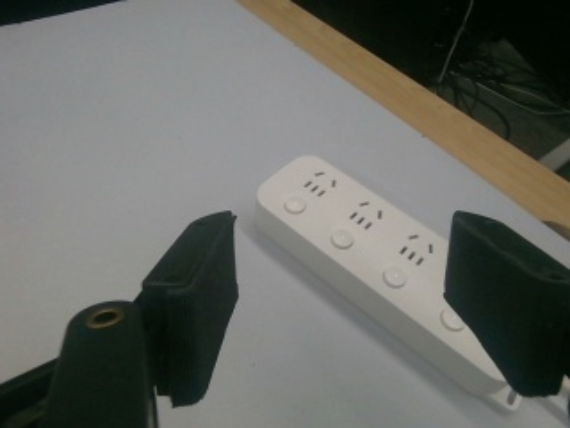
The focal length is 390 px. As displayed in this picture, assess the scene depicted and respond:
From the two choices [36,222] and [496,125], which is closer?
[36,222]

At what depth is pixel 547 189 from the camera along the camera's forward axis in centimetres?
36.8

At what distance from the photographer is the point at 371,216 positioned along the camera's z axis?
269 mm

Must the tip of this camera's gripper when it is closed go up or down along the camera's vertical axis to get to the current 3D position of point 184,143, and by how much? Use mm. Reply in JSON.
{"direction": "up", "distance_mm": 69}

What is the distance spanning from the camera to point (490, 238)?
86 millimetres

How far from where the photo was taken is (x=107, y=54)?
0.423 meters

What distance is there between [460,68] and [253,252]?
1.743 meters

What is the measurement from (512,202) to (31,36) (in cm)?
52.0

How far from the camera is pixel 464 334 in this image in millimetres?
221

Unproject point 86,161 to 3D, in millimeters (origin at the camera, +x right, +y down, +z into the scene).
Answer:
(-164, -44, 326)

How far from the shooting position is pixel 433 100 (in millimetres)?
447

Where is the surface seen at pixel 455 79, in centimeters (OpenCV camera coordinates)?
(72.5, -57.2, 161.6)

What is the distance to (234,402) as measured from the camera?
0.730 ft

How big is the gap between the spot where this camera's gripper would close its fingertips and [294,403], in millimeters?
153

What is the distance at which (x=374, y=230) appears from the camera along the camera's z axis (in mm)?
263

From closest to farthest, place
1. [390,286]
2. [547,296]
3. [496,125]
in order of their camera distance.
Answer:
[547,296], [390,286], [496,125]

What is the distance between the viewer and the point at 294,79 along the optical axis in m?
0.420

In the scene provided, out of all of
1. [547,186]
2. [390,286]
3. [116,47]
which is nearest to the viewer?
[390,286]

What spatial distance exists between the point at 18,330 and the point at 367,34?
1613 mm

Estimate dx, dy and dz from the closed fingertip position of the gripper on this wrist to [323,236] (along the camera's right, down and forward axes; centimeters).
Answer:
(1.3, 0.8, 14.6)

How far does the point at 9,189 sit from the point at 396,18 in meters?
1.524

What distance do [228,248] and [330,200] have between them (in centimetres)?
19.0

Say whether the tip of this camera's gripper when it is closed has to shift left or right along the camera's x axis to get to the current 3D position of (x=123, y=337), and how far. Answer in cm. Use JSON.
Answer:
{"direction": "left", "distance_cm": 3.8}

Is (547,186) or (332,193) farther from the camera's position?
(547,186)

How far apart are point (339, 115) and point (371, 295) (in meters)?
0.208

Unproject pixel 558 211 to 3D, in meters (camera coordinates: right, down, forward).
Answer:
(0.256, -0.002, 0.350)

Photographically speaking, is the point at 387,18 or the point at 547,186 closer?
the point at 547,186
